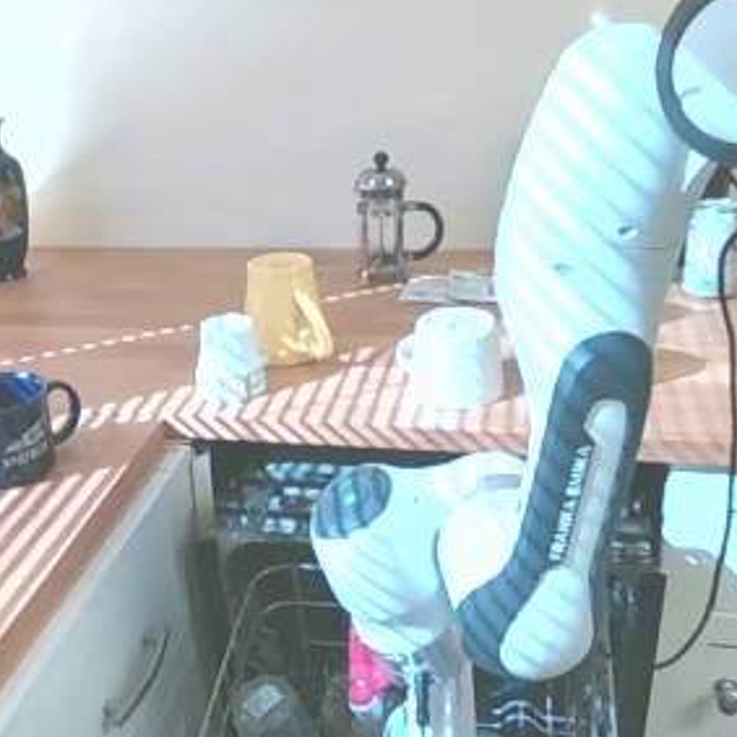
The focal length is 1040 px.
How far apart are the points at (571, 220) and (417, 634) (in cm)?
34.5
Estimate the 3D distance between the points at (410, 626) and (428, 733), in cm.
8.2
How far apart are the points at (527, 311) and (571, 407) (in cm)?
6.5
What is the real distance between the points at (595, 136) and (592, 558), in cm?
26.4
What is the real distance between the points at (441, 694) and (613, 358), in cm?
33.2
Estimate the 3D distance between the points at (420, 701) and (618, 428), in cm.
28.8
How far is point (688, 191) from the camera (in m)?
0.59
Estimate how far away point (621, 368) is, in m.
0.61
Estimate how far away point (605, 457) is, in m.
0.63
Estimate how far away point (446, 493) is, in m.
0.75
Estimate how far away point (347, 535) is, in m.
0.74
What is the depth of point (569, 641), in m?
0.68
